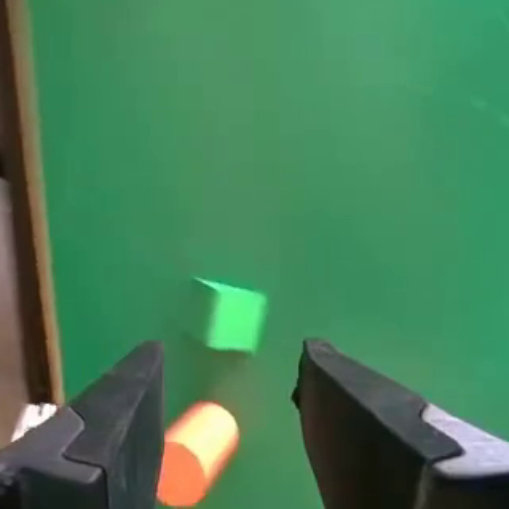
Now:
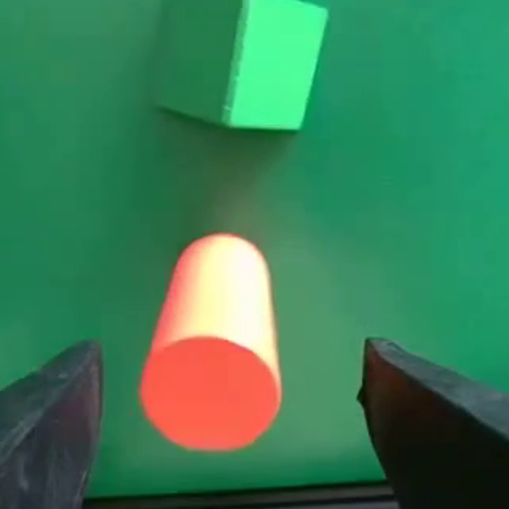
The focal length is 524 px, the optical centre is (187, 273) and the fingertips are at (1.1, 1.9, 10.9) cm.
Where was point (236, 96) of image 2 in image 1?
[215, 331]
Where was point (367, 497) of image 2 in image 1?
out of view
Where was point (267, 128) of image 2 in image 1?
[232, 349]
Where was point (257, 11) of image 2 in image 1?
[226, 294]
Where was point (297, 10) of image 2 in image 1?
[247, 295]
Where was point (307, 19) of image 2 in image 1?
[253, 300]
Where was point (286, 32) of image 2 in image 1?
[241, 305]
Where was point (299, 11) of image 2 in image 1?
[248, 296]
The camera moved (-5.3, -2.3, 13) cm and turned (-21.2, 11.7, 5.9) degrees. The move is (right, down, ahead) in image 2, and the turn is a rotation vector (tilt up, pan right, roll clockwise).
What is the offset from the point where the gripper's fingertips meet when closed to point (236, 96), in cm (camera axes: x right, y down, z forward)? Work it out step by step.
In image 1: (215, 331)
Lens distortion: small
Corrected for the turn = (215, 331) rotated by (21.2, -11.7, -5.9) degrees = (101, 135)
Shift in x = 101 - 236 = -135 px
Pixels from centre = 101 - 187 = -86 px
Depth = (focal length * move right - pixels from centre * move ahead) / shift = (524 * (-5.3) - (-86) * 13) / (-135) = (-2777.2 - (-1118)) / (-135) = -1659.2 / (-135) = 12.3 cm
Right of the camera = (x - centre x) * depth / focal length = (236 - 187) * 12.3 / 524 = 1.2 cm
Down from the camera = (y - centre y) * depth / focal length = (96 - 273) * 12.3 / 524 = -4.2 cm
From the fingertips = (right, down, depth) - fingertips = (1.2, -4.2, 12.3) - (1.1, 1.9, 10.9) = (0.1, -6.1, 1.4) cm
Would the fingertips close on that exact spot? no
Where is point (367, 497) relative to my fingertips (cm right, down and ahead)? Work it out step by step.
In image 1: out of view, so can't triangulate
Depth by eye ~ 19.0 cm
Right of the camera = (x - centre x) * depth / focal length = (367 - 187) * 19.0 / 524 = 6.5 cm
Down from the camera = (y - centre y) * depth / focal length = (497 - 273) * 19.0 / 524 = 8.1 cm
From the fingertips = (right, down, depth) - fingertips = (6.5, 8.1, 19.0) - (1.1, 1.9, 10.9) = (5.4, 6.2, 8.1) cm
Would the fingertips close on that exact spot? no
